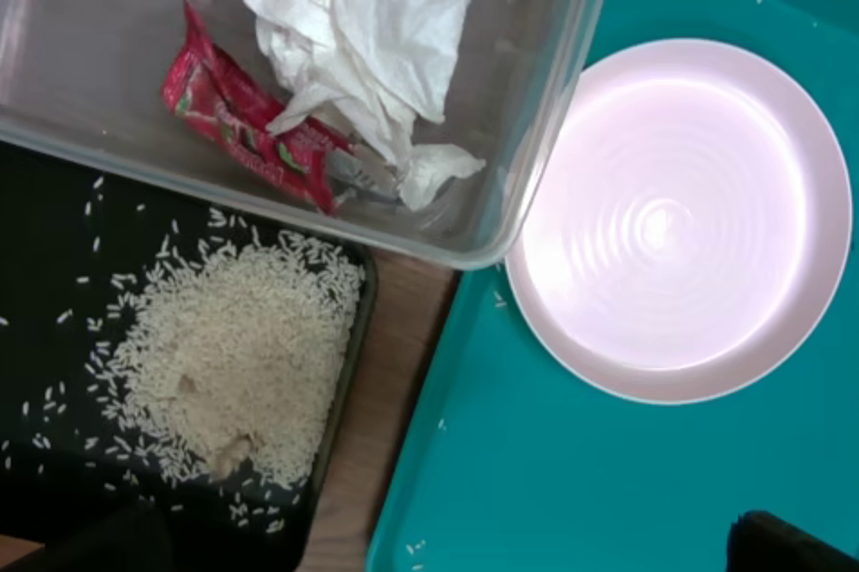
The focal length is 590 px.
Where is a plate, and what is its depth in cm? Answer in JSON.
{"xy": [675, 260], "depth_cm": 32.3}
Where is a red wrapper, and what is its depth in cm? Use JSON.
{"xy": [215, 96], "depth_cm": 25.2}
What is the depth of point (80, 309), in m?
0.304
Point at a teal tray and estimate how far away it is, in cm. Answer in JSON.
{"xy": [571, 493], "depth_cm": 33.9}
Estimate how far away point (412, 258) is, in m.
0.316
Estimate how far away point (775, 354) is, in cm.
32.4
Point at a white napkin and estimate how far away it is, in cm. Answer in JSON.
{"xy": [363, 53], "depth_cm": 25.4}
